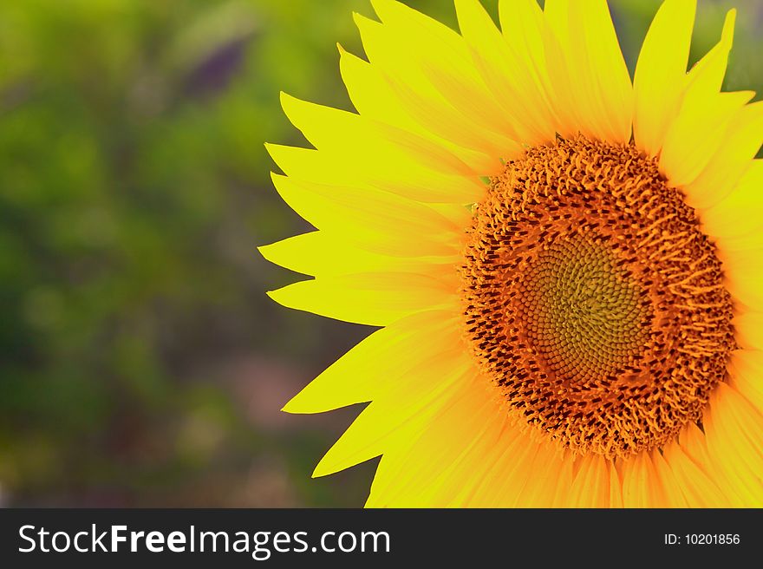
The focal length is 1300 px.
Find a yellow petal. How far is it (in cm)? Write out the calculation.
Location: (376, 175)
Edges: (272, 158), (484, 192)
Apparent span = sqrt((484 - 272)^2 + (192 - 158)^2) = 215 px
Real span: about 7.5 cm
Distance = focal length * real span / apparent span = 1300 * 7.5 / 215 = 45.3 cm
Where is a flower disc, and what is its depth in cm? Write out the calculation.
Location: (595, 297)
Edges: (540, 147), (649, 448)
Apparent span = sqrt((649 - 540)^2 + (448 - 147)^2) = 320 px
Real span: about 10.8 cm
Distance = focal length * real span / apparent span = 1300 * 10.8 / 320 = 43.9 cm
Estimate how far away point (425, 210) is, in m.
0.47
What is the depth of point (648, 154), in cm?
41.8
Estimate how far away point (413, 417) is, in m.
0.48
